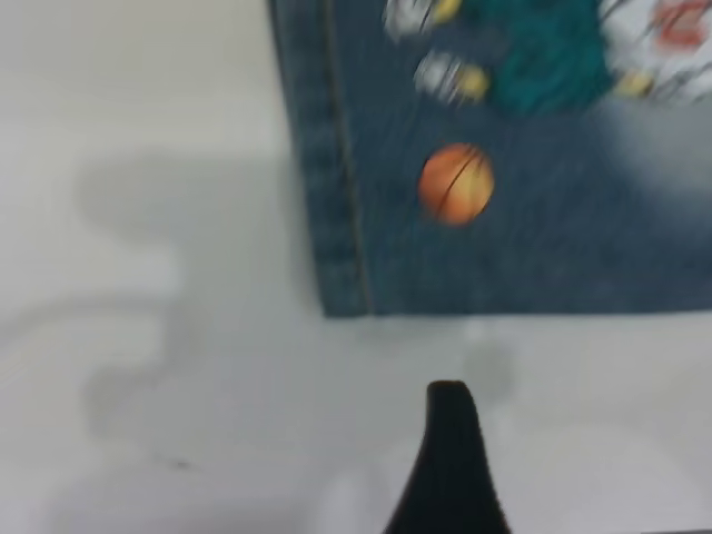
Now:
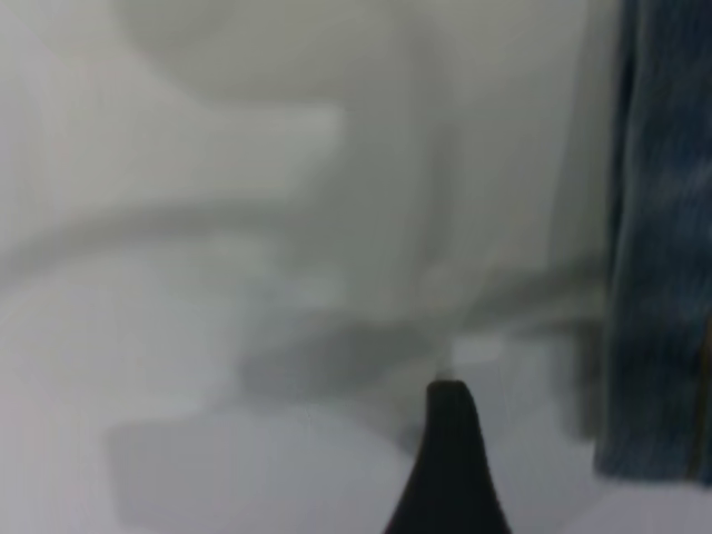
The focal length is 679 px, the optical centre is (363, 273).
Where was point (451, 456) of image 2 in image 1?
on the gripper
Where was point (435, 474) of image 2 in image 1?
on the gripper
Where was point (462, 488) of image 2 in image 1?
on the gripper
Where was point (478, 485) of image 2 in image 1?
on the gripper
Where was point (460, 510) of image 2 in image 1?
on the gripper
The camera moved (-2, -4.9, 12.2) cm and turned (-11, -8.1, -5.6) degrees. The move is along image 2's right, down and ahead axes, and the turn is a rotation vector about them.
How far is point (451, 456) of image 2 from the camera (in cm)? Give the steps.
In image 1: it moves with the camera, so can't triangulate
Estimated depth ≈ 9.8 cm
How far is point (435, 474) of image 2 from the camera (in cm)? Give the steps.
In image 1: it moves with the camera, so can't triangulate
Estimated depth ≈ 9.4 cm
